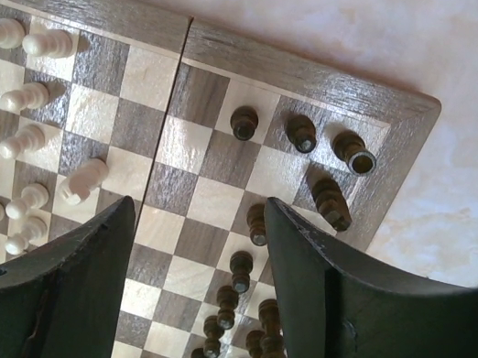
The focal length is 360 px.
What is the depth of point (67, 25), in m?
0.199
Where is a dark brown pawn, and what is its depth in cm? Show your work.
Location: (228, 298)
Endpoints: (228, 286), (228, 329)
Size in pixels = 329 - 286 = 43 px
Actual size ≈ 2.8 cm
Distance from the camera = focal length × actual size / size in pixels = 360 × 2.8 / 43 = 23.4 cm
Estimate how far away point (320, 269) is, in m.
0.080
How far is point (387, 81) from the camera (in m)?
0.213
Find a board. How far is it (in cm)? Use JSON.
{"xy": [146, 94], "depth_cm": 20.7}
